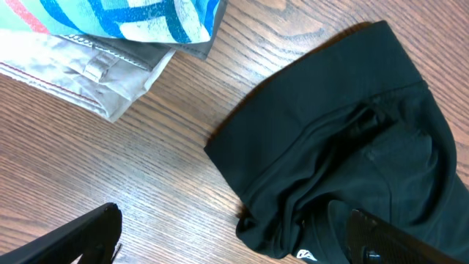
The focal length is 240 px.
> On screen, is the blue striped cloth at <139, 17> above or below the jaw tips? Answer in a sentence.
In the image, the blue striped cloth at <139, 17> is above the jaw tips.
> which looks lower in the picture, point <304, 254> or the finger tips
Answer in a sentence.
In the picture, point <304, 254> appears lower than the finger tips.
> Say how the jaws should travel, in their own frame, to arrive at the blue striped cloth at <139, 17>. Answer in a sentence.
You'd move 1.7 inches left, 2.8 inches up and 2.1 inches forward.
